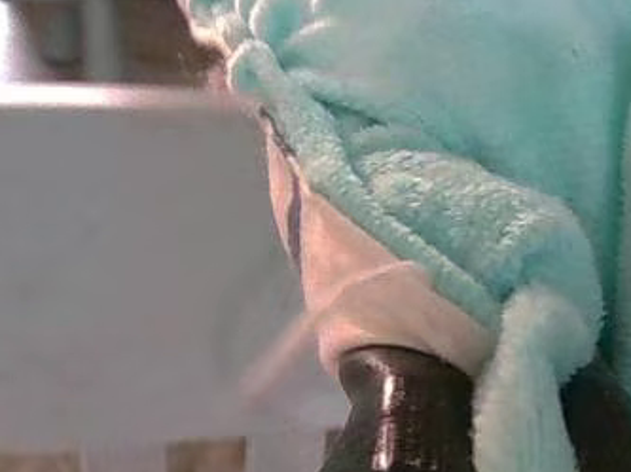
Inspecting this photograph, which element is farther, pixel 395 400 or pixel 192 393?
pixel 192 393

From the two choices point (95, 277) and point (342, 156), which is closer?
point (342, 156)

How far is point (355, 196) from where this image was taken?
8.8 centimetres

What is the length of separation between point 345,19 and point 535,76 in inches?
1.12

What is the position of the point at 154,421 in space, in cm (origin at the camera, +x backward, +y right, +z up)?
(-43.2, -8.6, -10.2)

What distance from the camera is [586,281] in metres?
0.08

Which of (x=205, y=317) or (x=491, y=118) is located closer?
(x=491, y=118)

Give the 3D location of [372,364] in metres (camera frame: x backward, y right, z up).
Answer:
(-0.074, 0.006, -0.012)

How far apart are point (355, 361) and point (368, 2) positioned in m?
0.06

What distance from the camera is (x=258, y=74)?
11.2 cm

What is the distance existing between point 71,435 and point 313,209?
37.4cm

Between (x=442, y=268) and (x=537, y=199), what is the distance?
1.3 cm

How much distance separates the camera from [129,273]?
15.12 inches

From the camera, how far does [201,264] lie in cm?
39.0

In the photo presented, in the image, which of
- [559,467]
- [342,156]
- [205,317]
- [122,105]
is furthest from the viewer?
[205,317]

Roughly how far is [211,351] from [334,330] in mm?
342

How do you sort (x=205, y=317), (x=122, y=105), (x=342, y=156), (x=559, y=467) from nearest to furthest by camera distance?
(x=559, y=467), (x=342, y=156), (x=122, y=105), (x=205, y=317)

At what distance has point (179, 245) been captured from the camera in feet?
1.26

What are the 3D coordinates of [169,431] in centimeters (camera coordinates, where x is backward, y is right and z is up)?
(-43.8, -7.9, -10.9)

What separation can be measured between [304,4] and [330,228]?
4.7 cm

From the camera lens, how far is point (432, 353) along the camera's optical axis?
0.238 ft

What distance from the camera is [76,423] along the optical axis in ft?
1.39

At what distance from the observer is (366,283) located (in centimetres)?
8.1
